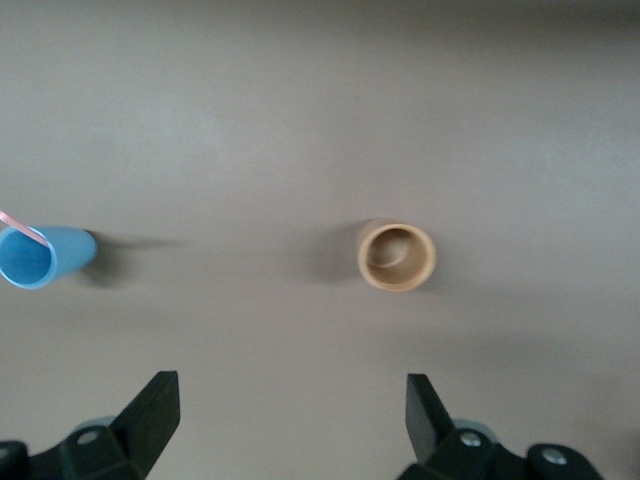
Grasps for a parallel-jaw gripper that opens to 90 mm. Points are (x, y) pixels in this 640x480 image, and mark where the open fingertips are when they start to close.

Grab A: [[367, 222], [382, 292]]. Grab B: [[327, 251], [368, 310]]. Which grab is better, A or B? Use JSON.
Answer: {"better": "A", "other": "misses"}

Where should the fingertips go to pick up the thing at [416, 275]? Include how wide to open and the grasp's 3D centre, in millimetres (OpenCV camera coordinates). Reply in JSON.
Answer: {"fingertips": [[372, 288], [380, 215]], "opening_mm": 89, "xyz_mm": [66, 13, 472]}

